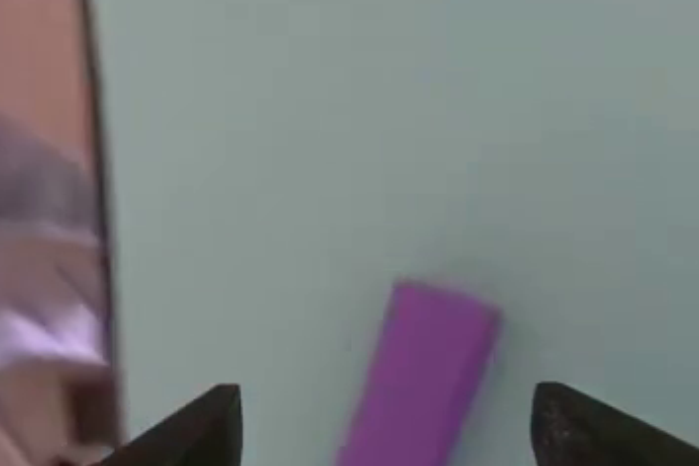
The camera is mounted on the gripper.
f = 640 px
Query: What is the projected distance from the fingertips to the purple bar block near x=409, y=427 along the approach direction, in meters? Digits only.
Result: 0.045
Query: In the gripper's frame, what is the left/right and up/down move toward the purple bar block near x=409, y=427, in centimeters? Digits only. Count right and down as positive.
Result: 1.2, 3.1
